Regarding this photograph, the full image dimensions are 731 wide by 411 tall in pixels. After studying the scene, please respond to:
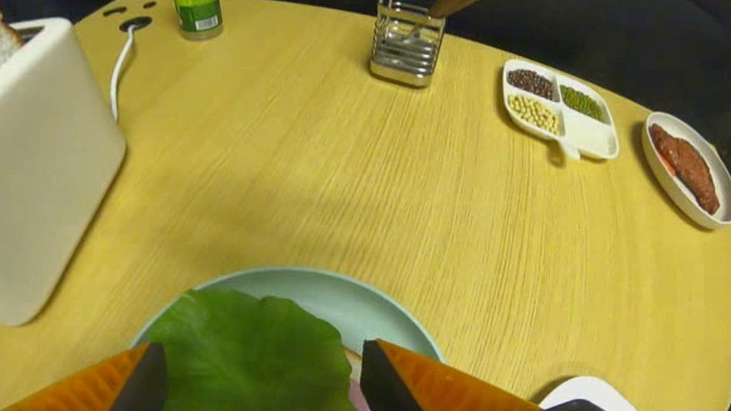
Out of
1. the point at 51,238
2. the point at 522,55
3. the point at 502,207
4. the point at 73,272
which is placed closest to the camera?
the point at 51,238

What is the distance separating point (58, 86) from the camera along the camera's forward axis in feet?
0.62

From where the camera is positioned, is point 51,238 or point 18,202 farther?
point 51,238

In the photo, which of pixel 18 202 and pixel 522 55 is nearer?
pixel 18 202

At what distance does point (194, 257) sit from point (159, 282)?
34 mm

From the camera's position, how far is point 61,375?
0.19 m

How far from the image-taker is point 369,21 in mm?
538

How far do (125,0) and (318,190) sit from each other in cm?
61.7

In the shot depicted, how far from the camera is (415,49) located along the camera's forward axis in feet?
1.34

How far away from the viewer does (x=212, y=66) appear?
427 millimetres

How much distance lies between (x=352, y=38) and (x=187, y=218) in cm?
36.3

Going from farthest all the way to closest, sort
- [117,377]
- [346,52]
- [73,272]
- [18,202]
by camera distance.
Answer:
1. [346,52]
2. [73,272]
3. [18,202]
4. [117,377]

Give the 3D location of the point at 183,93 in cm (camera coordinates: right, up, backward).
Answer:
(-19.6, 14.4, -38.9)

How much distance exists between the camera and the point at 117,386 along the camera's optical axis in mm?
97

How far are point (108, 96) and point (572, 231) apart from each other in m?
0.51

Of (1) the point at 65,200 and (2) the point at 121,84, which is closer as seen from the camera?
(1) the point at 65,200

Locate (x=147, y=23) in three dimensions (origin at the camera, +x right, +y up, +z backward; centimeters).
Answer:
(-31.9, 32.7, -48.7)

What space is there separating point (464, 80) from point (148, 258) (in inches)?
16.26

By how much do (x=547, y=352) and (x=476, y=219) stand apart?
0.466 feet

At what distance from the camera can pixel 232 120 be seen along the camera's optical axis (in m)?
0.37

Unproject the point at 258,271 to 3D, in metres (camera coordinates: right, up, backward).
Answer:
(-0.064, -0.047, -0.235)

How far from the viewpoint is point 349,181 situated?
1.127 feet

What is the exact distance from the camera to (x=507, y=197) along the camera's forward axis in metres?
0.36
